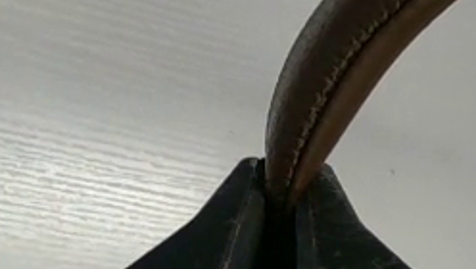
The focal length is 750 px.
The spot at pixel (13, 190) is 0.0 inches above the tabletop.
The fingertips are 7.4 inches off the tabletop.
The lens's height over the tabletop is 12.1 inches.
